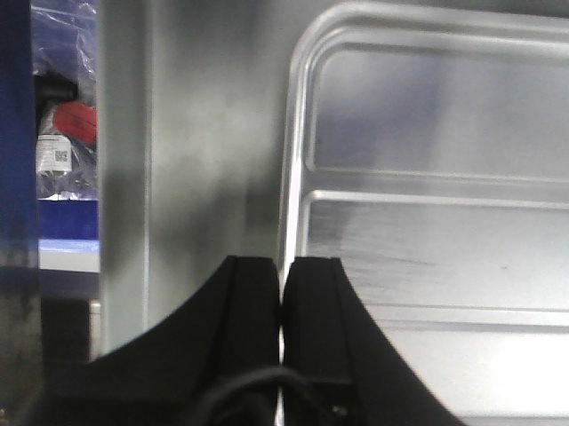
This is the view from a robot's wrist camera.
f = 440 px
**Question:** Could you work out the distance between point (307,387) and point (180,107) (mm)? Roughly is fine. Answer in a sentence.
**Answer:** The actual distance between point (307,387) and point (180,107) is close to 103 millimeters.

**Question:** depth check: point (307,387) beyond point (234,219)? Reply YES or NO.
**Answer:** NO

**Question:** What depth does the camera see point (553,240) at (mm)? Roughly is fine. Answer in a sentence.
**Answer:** Point (553,240) sits 154 millimeters from the camera.

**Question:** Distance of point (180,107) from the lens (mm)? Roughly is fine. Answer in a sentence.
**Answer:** From the lens, point (180,107) is about 146 millimeters away.

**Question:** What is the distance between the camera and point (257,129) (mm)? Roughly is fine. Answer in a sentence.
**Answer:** In camera coordinates, point (257,129) has a depth of 148 millimeters.

